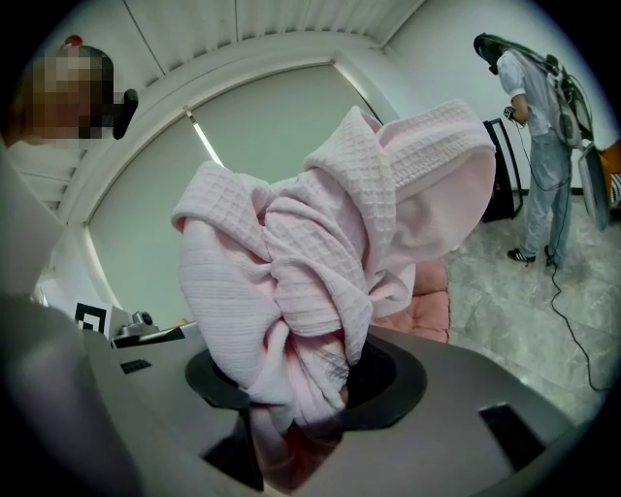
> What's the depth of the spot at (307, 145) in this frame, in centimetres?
108 centimetres.
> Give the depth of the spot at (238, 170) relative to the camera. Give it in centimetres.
97 centimetres.
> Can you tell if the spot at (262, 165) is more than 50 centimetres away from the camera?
Yes.
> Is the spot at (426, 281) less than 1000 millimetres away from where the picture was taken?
Yes.
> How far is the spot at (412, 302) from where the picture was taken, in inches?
25 inches.
